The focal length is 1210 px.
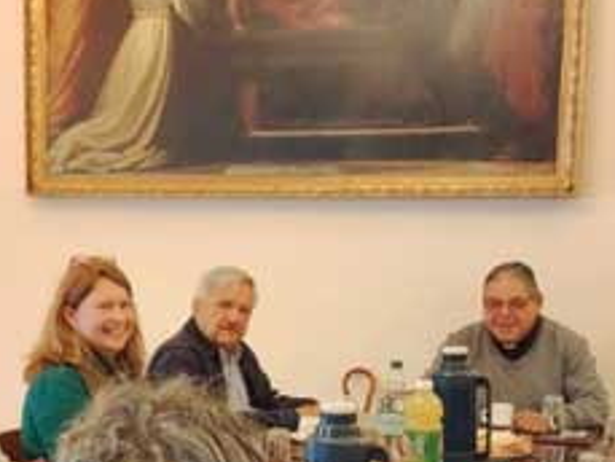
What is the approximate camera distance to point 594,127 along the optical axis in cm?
434

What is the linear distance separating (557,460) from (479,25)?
5.82ft

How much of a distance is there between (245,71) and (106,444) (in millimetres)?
3594

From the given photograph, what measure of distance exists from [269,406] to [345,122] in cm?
119

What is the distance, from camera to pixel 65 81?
15.6ft

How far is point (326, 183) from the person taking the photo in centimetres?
450

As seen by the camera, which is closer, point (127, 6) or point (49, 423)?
point (49, 423)

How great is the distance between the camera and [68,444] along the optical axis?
108cm

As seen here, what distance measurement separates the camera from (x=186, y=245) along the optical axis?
4723 millimetres

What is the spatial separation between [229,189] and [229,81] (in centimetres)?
40

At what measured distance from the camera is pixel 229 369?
367 cm

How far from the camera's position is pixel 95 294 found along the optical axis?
3268mm

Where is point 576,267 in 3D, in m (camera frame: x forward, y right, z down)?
(4.36, 0.93, 0.13)

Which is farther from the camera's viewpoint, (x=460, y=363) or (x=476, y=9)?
(x=476, y=9)

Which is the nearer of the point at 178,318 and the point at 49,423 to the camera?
the point at 49,423

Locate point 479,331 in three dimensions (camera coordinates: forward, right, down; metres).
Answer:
(4.22, 0.58, 0.35)

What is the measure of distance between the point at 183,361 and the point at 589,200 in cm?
168

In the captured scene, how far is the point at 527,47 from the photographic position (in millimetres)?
4305

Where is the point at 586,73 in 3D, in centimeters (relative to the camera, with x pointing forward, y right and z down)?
(432, 95, -54)

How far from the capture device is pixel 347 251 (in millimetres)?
4577

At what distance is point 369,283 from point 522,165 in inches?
27.8
